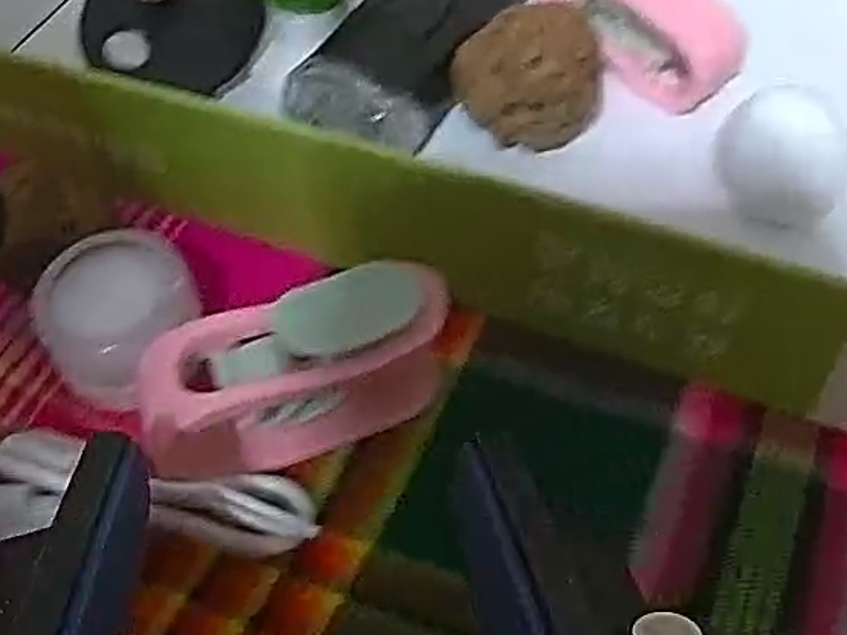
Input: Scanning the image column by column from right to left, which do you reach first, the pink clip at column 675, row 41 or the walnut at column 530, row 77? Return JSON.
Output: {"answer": "the pink clip"}
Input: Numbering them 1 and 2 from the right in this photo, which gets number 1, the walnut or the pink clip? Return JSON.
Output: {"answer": "the pink clip"}
